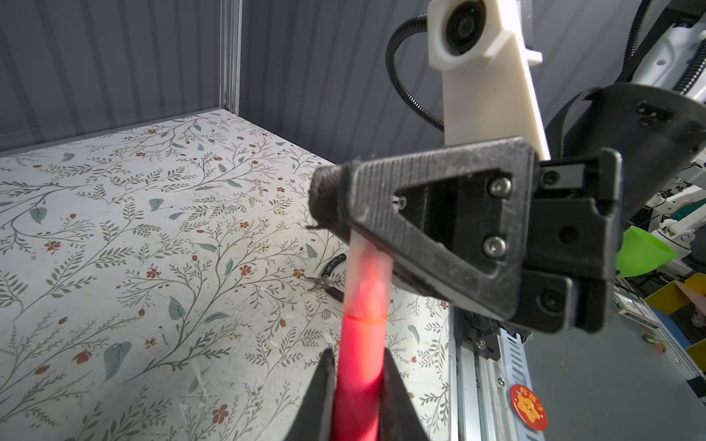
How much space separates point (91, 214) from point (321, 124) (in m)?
0.522

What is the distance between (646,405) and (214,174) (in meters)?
0.844

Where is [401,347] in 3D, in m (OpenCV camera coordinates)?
(0.067, 0.166, 0.343)

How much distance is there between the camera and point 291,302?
13.36 inches

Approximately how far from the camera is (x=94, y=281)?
278 mm

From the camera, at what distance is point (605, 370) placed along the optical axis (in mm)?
434

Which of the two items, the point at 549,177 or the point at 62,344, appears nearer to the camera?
the point at 549,177

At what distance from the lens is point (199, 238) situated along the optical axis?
1.204ft

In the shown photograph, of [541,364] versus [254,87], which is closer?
[541,364]

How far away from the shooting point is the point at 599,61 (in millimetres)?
480

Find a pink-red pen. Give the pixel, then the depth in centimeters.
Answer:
(361,339), 6.9 centimeters

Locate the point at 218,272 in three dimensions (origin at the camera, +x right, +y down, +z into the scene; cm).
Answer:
(-18.3, 6.8, 33.6)

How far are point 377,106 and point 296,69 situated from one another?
0.781 feet

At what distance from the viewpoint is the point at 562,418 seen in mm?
341

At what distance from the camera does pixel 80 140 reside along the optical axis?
1.422ft

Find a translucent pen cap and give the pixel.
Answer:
(366, 279)

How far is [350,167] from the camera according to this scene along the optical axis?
62 mm

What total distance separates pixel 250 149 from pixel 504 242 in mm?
615

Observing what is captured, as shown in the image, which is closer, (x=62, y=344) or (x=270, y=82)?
(x=62, y=344)
